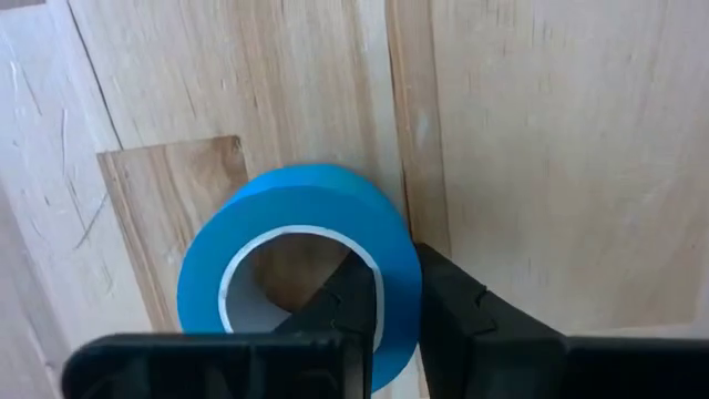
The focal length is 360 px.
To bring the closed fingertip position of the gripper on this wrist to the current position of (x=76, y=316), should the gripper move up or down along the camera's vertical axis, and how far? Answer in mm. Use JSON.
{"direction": "down", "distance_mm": 20}

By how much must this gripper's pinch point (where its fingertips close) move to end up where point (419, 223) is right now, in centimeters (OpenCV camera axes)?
(0.9, -1.3, 0.1)

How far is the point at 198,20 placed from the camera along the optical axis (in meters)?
0.10

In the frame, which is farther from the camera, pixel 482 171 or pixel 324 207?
pixel 482 171

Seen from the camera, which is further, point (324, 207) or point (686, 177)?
point (686, 177)

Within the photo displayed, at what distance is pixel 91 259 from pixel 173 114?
0.06 m

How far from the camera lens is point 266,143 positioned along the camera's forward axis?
0.10 m

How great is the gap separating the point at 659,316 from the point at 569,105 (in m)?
0.08

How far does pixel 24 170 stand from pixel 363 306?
0.373ft

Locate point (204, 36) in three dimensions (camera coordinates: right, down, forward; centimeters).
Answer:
(-4.1, -4.5, 9.6)

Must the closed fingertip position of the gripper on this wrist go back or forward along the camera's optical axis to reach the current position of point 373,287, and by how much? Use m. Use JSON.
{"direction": "back", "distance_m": 0.030}

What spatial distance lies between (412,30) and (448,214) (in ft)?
0.17

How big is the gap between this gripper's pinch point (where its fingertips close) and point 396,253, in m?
0.03

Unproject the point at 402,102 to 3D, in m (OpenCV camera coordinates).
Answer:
(0.013, -0.028, 0.100)

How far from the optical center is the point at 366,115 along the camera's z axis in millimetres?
101

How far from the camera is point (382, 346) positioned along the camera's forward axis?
87mm

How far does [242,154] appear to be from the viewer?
0.10m

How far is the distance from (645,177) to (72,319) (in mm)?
190

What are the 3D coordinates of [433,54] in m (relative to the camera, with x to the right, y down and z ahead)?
(0.021, -0.040, 0.096)

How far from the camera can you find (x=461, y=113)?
10.0 centimetres

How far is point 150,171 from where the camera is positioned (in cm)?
10.7

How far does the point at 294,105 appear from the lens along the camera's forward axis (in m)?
0.10

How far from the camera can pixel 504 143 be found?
0.10m
